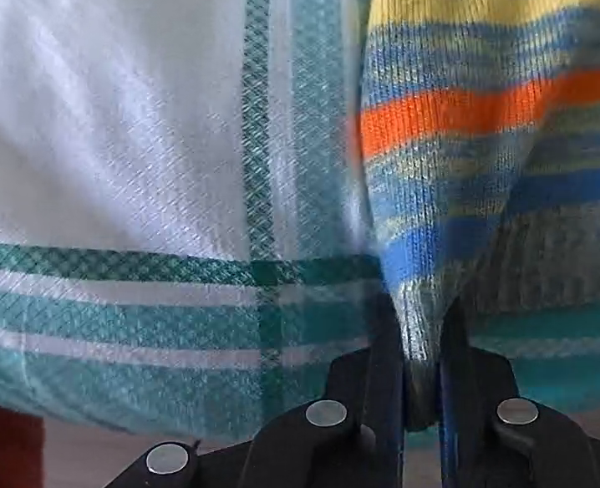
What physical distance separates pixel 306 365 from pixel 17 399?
8.3 cm

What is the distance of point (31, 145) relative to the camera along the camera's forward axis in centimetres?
10.3

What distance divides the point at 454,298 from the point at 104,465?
615 millimetres

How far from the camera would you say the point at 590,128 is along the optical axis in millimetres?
103

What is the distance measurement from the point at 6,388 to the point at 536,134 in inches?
5.75

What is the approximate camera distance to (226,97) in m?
0.105

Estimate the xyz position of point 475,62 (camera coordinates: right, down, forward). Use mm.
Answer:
(38, -40, 103)

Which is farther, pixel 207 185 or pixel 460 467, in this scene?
pixel 207 185

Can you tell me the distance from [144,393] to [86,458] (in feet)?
1.881

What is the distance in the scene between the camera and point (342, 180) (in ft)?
0.339

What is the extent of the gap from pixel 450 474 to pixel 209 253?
61mm

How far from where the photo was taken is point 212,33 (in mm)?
108

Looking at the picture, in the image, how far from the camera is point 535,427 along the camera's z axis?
69 mm

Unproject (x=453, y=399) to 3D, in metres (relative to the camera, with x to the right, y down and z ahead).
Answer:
(0.024, 0.026, 0.080)

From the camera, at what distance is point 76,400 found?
11.8cm

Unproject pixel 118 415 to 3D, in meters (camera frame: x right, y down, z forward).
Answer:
(-0.047, 0.044, 0.121)

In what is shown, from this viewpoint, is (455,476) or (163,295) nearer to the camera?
(455,476)

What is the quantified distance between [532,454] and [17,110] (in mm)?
121

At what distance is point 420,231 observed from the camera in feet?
0.314

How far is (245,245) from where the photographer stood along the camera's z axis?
0.103 metres

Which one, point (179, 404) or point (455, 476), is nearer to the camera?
point (455, 476)
